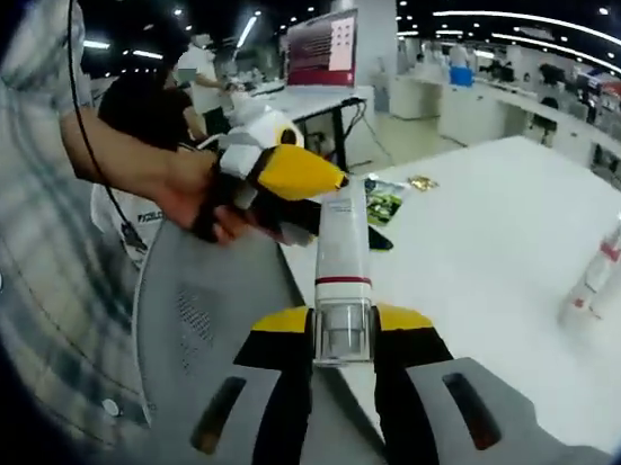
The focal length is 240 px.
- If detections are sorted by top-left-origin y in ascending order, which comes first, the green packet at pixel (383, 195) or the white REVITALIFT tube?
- The green packet.
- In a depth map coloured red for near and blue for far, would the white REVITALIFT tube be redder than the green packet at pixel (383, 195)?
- Yes.
